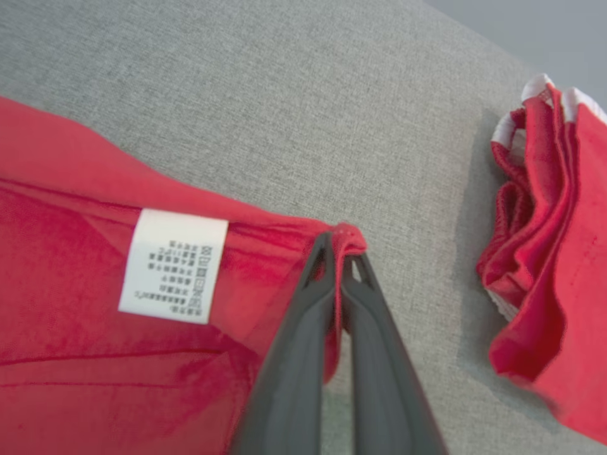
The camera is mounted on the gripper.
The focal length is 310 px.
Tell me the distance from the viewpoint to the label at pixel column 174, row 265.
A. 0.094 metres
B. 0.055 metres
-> A
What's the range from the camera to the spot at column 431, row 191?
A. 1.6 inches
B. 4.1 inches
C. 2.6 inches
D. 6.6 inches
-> D
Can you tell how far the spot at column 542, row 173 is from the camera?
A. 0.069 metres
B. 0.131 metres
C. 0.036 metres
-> B
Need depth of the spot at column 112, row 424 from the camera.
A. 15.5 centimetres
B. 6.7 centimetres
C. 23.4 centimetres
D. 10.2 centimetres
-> D
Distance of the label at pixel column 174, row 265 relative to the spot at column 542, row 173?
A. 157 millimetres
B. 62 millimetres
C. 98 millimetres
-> A
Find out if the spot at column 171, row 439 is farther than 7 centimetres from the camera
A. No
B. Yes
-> B
